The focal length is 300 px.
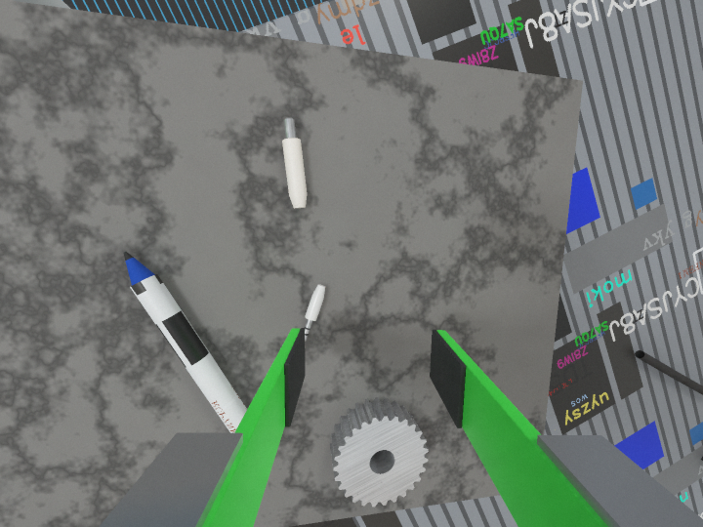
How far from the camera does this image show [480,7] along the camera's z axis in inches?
6.73

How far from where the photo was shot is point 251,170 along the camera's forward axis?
15.9 cm

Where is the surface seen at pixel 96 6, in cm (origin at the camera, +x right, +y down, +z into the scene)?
(-74.2, -74.8, 86.0)

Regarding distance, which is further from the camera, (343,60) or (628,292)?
(628,292)

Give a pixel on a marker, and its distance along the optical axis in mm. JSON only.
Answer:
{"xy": [186, 343], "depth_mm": 152}

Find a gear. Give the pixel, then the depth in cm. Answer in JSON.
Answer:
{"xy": [370, 437], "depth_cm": 16.9}

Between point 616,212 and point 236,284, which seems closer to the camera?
point 236,284

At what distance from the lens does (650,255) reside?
21.4 centimetres

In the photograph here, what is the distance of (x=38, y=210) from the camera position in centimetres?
14.4

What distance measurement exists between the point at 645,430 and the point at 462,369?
253mm

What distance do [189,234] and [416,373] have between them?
0.158 meters

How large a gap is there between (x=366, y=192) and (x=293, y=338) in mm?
93

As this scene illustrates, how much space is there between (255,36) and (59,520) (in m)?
0.281

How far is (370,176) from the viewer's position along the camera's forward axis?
0.171m

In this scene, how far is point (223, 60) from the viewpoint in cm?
15.1

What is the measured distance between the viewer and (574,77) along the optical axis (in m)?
0.187

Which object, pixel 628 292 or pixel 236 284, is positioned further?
pixel 628 292

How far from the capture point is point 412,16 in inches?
6.49

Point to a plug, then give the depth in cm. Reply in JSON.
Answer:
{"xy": [313, 307], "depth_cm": 16.7}

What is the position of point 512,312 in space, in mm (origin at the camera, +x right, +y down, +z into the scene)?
(108, 33, 198)
